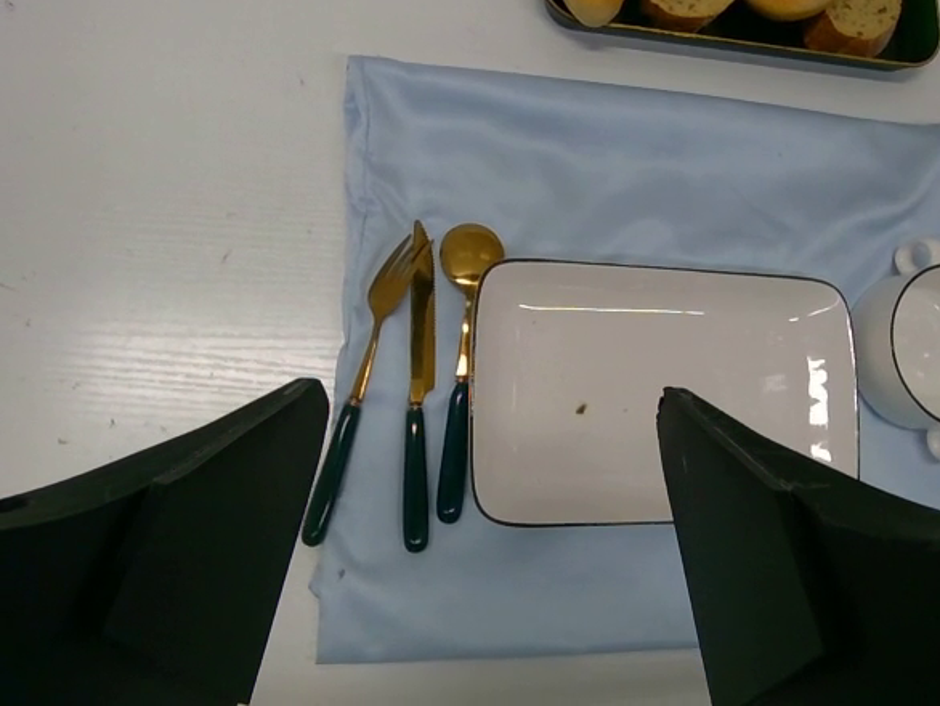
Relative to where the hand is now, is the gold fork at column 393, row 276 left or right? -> Left.
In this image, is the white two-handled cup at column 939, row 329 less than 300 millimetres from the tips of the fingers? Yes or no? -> No.
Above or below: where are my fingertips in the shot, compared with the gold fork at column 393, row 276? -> Below.
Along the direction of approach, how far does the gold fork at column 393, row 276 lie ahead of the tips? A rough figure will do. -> Roughly 7 inches.
